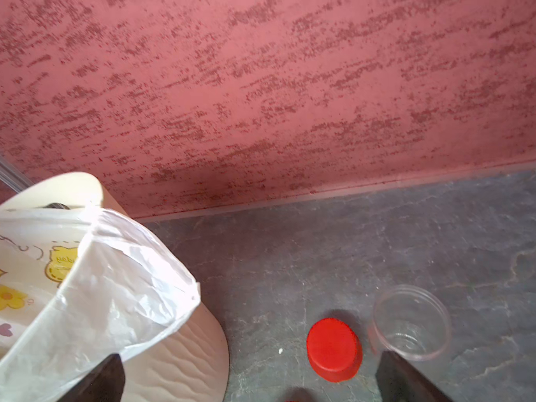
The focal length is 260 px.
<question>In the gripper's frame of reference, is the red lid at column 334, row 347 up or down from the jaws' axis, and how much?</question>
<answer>down by 19.8 centimetres</answer>
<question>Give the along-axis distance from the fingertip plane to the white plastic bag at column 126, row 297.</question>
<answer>about 8.7 centimetres</answer>
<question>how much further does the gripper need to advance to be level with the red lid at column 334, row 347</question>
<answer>about 17.3 centimetres</answer>
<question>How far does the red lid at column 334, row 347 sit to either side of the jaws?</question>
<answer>right by 10.9 centimetres</answer>
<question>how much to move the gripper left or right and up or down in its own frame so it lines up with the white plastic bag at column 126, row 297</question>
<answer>left by 9.1 centimetres, down by 4.5 centimetres</answer>
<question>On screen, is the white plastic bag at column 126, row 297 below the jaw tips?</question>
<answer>no</answer>
